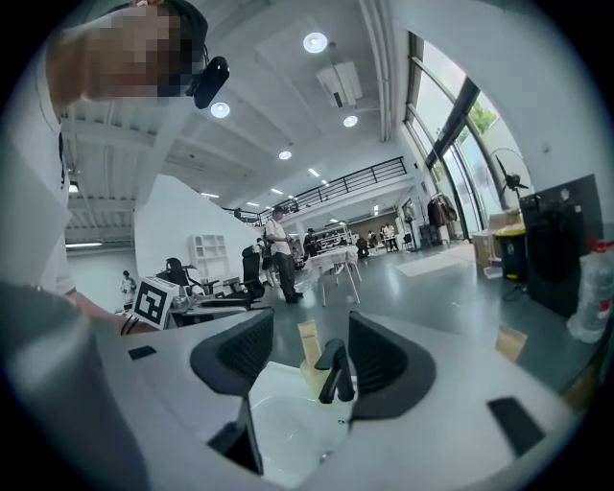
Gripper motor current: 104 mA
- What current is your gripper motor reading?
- 104 mA
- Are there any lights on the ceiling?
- Yes, there are.
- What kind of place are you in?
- I'm in a large, bright indoor workspace with a high white ceiling, a grey floor and a railed upper level.
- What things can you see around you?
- I can see a white basin with a black tap, a pale upright tube, a black-and-white marker, office chairs, white shelves, a large clear bottle and several people.
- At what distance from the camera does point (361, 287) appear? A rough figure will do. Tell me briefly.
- Roughly 2.4m from the viewpoint.
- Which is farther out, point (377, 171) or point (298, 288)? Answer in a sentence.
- Point (377, 171), it's more distant.
